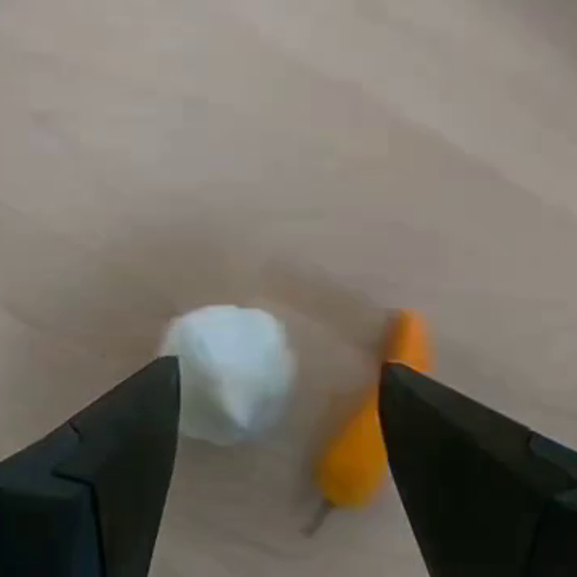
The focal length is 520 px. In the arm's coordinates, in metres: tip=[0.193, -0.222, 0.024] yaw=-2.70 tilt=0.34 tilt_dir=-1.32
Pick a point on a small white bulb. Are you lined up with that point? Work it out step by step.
Small white bulb: at (233, 369)
Going straight down, the gripper lands at: (275, 362)
Offset right in the picture ≈ -0.010 m
Offset up in the picture ≈ -0.001 m
Picture right, in the arm's axes = (cos(yaw), sin(yaw)) = (cos(-2.70), sin(-2.70)) = (-0.904, -0.427)
Picture up, in the arm's axes = (-sin(yaw), cos(yaw)) = (0.427, -0.904)
Move = offset right × picture right + offset up × picture up = -0.010 × (-0.904, -0.427) + (-0.001) × (0.427, -0.904) = (0.009, 0.005) m
Goal = tip + move = (0.193, -0.222) + (0.009, 0.005) = (0.202, -0.217) m
Length of the move = √(0.009² + 0.005²) = 0.010 m
Lined up (within 0.02 m)? 0.010 < 0.02, so yes
